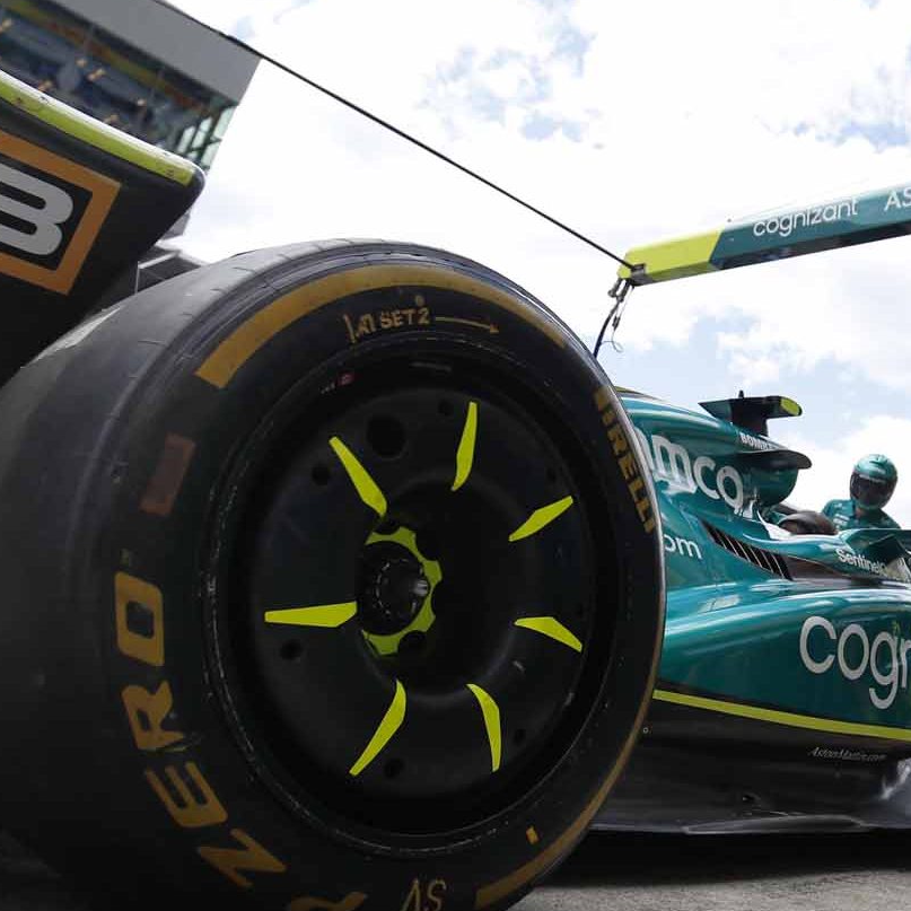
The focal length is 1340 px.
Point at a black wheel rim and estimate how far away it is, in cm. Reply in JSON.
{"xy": [412, 594], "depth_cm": 132.1}
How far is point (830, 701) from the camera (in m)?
2.480
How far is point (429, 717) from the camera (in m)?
1.287
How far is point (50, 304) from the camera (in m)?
1.485
